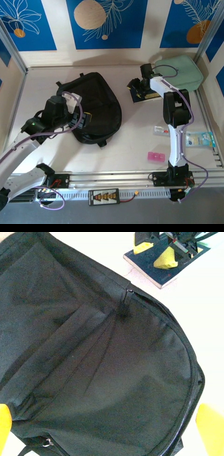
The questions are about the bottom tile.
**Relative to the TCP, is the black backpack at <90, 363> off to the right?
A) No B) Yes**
A)

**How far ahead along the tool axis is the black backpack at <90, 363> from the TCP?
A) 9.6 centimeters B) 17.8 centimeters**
B)

